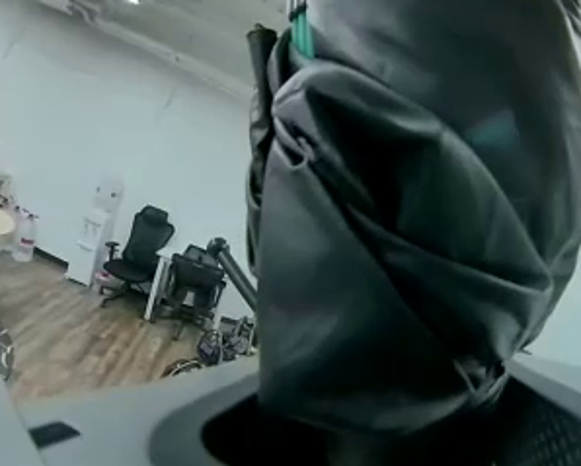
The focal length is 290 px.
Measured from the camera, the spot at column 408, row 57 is 6.0 cm away.
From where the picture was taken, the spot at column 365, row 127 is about 6.2 cm away.
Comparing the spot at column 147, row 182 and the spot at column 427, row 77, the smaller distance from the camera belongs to the spot at column 427, row 77.
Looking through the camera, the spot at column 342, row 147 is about 6.4 cm away.
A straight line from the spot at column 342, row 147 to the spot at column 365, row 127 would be 0.7 cm long.
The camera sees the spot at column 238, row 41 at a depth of 322.2 cm.
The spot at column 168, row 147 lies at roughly 384.7 cm from the camera.
